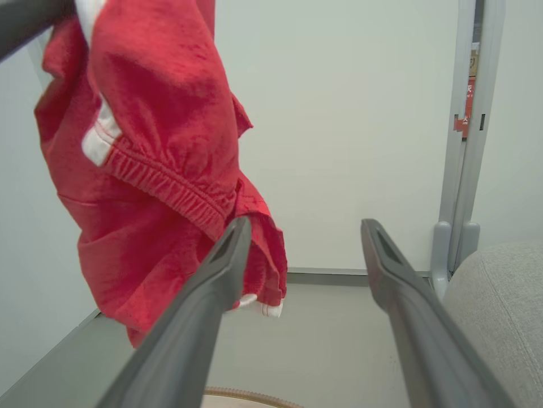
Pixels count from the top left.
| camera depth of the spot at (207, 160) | 15.5cm |
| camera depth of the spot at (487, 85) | 53.3cm |
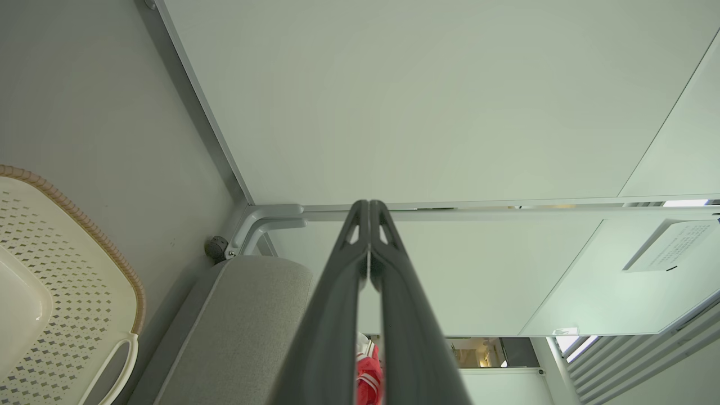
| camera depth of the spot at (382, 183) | 82.2cm |
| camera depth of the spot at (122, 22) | 51.6cm |
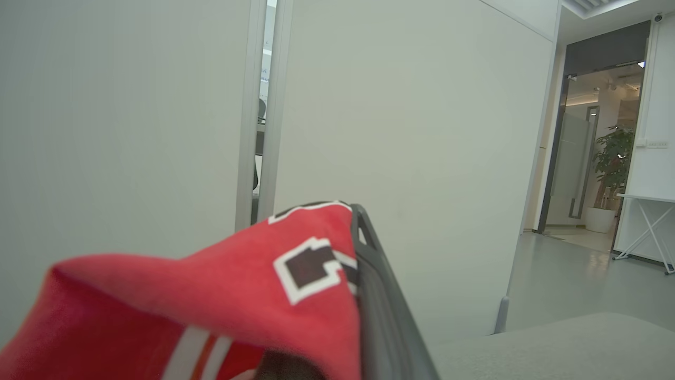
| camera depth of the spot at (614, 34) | 307.6cm |
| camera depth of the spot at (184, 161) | 54.2cm |
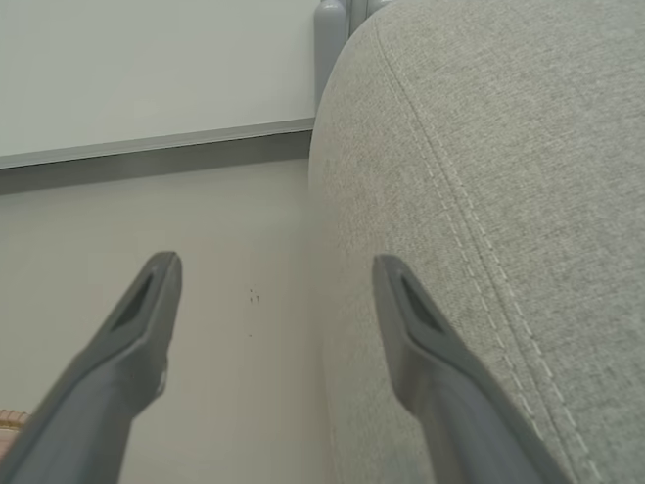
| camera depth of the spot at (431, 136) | 21.6cm |
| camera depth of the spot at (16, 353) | 49.9cm |
